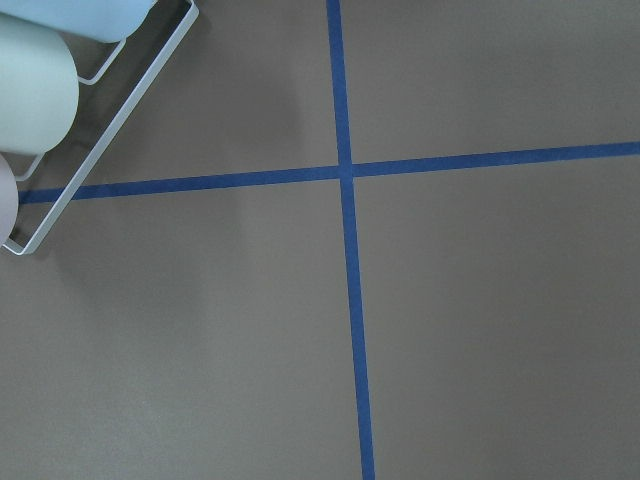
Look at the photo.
Looking through the camera, the point at (207, 134) is about fourteen inches away.
From the viewpoint of this photo, the point at (552, 176) is fourteen inches away.
The depth of the point at (524, 300) is fourteen inches.
